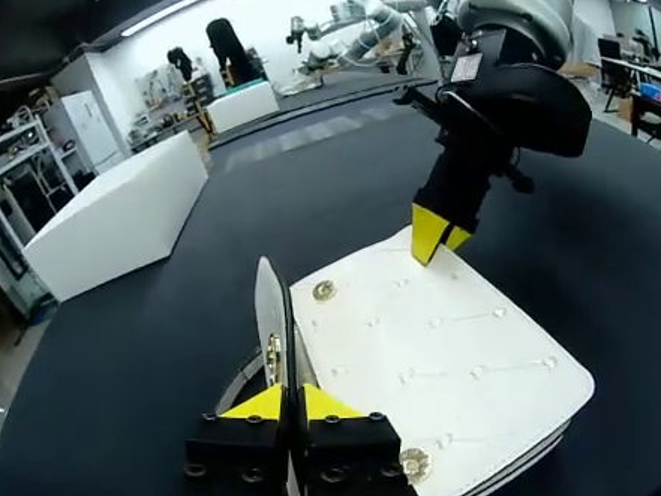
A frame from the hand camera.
For this image, determine the depth of the surface at <558, 363>. Round it. Answer: 13 cm
Is the surface at <129, 463> or is the surface at <369, 140> the farther one from the camera? Answer: The surface at <369, 140>
Which object, the surface at <74, 62> or the surface at <146, 240>, has more distance to the camera? Answer: The surface at <74, 62>
Estimate depth: the surface at <537, 402>. Round it. Answer: 12 cm
Report the depth value at the surface at <490, 313>. Round it. Answer: 17 cm
Give the 3D distance separating the surface at <74, 62> and the surface at <369, 140>. Round it. Answer: 624 cm
